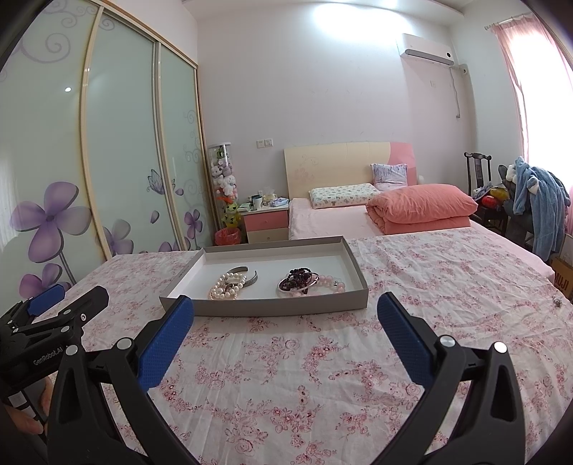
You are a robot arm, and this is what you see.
Operator: which one is more distant the surface at <143, 174> or the surface at <328, 153>
(A) the surface at <143, 174>
(B) the surface at <328, 153>
Robot: B
Operator: which one is more distant the surface at <312, 114> or the surface at <134, 211>
(A) the surface at <312, 114>
(B) the surface at <134, 211>
Robot: A
Operator: How far off is the surface at <312, 99> from whoever took this picture?
(A) 11ft
(B) 4ft
(C) 7ft
Robot: C
